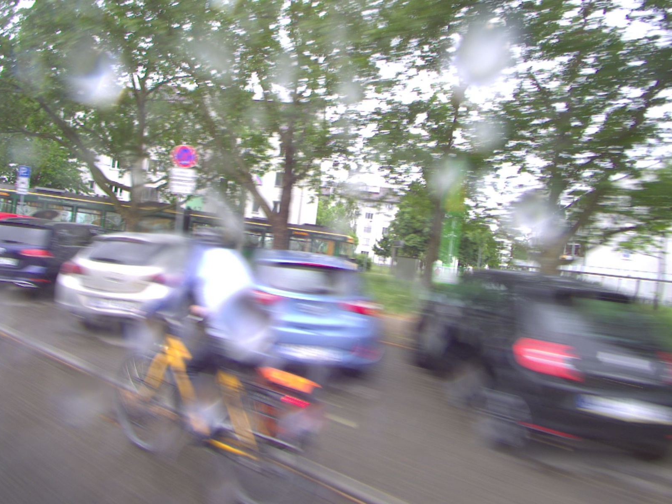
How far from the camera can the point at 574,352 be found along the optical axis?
11.3 ft

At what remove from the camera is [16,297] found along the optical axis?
766 centimetres

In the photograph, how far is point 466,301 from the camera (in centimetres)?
482

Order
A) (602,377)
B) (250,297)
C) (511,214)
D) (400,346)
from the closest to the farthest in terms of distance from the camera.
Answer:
(250,297)
(602,377)
(400,346)
(511,214)

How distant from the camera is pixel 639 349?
3.51 meters

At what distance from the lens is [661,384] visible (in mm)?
3386

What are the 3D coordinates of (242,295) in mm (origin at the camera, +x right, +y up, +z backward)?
(-556, -246, -2439)

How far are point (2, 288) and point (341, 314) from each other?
295 inches

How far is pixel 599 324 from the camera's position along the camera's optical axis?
12.6 feet

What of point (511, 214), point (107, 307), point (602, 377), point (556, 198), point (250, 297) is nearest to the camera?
point (250, 297)

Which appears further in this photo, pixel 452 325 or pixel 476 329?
pixel 452 325

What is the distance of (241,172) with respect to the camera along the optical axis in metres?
20.7

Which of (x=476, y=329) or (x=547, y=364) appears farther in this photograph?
(x=476, y=329)

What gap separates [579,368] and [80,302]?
573 centimetres

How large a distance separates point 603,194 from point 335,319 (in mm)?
10963

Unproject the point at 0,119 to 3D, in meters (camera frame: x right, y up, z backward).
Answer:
(-16.37, 6.20, -19.55)

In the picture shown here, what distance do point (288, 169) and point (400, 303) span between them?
8.11 metres

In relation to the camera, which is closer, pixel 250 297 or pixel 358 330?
pixel 250 297

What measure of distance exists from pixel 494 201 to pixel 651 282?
34.1 metres

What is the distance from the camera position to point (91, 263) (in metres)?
5.54

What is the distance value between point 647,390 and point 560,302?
88cm

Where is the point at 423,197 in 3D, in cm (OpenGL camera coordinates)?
(510, 304, -2462)

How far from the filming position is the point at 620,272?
45.8 meters
